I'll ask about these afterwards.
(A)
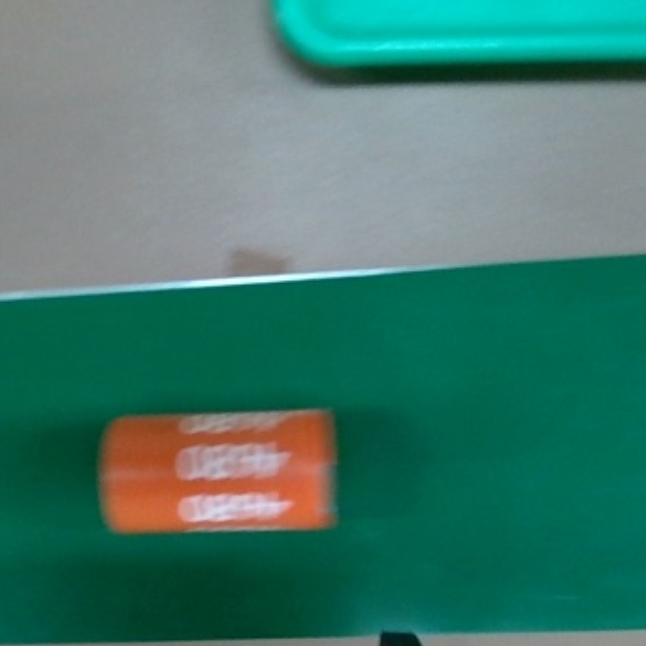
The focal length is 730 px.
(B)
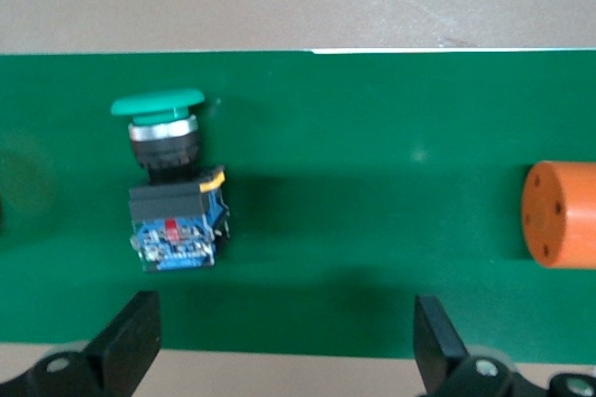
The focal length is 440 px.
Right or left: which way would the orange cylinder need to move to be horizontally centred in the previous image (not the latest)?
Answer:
right
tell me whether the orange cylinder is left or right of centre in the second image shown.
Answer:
right
